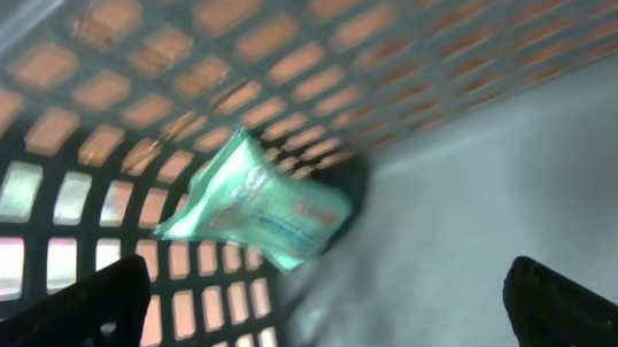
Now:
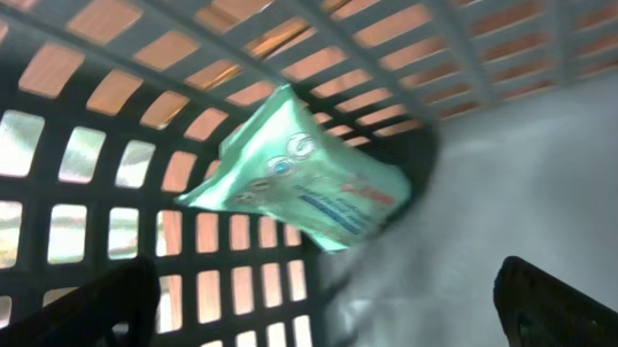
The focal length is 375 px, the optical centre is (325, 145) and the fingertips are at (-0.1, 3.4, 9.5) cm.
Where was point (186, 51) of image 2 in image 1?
[163, 110]
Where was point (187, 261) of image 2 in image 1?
[164, 283]
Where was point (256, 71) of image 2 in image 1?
[216, 119]
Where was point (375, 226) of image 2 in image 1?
[324, 242]
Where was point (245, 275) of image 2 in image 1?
[214, 295]
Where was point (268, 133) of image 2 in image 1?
[229, 169]
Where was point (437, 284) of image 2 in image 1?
[379, 286]
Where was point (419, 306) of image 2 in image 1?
[367, 308]
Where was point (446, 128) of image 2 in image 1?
[374, 155]
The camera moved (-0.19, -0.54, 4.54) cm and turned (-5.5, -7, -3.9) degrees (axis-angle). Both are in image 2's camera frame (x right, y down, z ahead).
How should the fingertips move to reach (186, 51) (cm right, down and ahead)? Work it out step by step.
Same point in image 1: (163, 110)
Lens distortion: small
Corrected for the turn = (163, 110) rotated by (5.5, 7, 3.9) degrees = (217, 66)
Parallax in x = 217 - 186 = 31 px
Pixels from centre = 217 - 325 = -108 px
Depth = (focal length * move right - pixels from centre * move ahead) / parallax = (375 * (-0.19) - (-108) * 4.54) / 31 = (-71.25 - (-490.32)) / 31 = 419.07 / 31 = 13.5 cm
Right of the camera = (x - centre x) * depth / focal length = (186 - 325) * 13.5 / 375 = -5.0 cm
Down from the camera = (y - centre y) * depth / focal length = (51 - 145) * 13.5 / 375 = -3.4 cm
Offset = (right, down, depth) - fingertips = (-5.0, -3.4, 13.5) - (-0.1, 3.4, 9.5) = (-4.9, -6.8, 4.0) cm
Is that point where the fingertips would close? no
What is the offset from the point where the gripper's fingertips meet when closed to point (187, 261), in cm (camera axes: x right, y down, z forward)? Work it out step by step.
Same point in image 1: (164, 283)
Lens distortion: small
Corrected for the turn = (164, 283) rotated by (5.5, 7, 3.9) degrees = (212, 230)
Parallax in y = 230 - 261 = -31 px
Pixels from centre = 230 - 145 = 85 px
Depth = (focal length * move down - pixels from centre * move ahead) / parallax = (375 * (-0.54) - 85 * 4.54) / (-31) = (-202.5 - 385.9) / (-31) = -588.4 / (-31) = 19.0 cm
Right of the camera = (x - centre x) * depth / focal length = (187 - 325) * 19.0 / 375 = -7.0 cm
Down from the camera = (y - centre y) * depth / focal length = (261 - 145) * 19.0 / 375 = 5.9 cm
Offset = (right, down, depth) - fingertips = (-7.0, 5.9, 19.0) - (-0.1, 3.4, 9.5) = (-6.9, 2.5, 9.5) cm
Is that point where the fingertips would close? no
